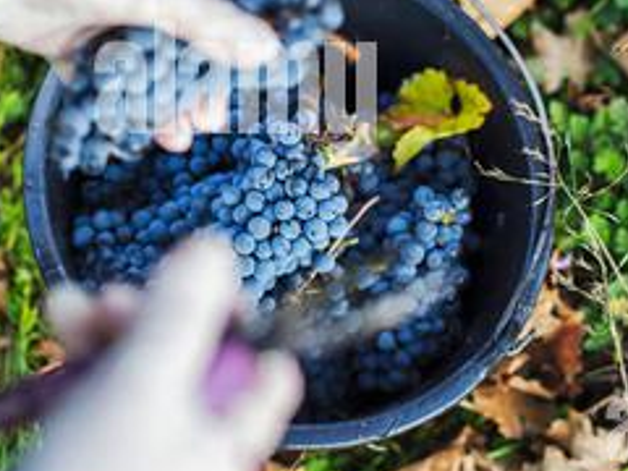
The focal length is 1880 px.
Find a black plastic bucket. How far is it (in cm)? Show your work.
Position in the image: (495, 205)
Edges: (24, 184), (553, 179)
Apparent size = sqrt((553 - 24)^2 + (184 - 179)^2) = 529 px
Physical size ≈ 32.7 cm
Depth = focal length * physical size / apparent size = 1880 * 32.7 / 529 = 116.2 cm
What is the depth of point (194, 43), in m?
1.042
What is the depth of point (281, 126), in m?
1.117
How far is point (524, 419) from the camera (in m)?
1.302
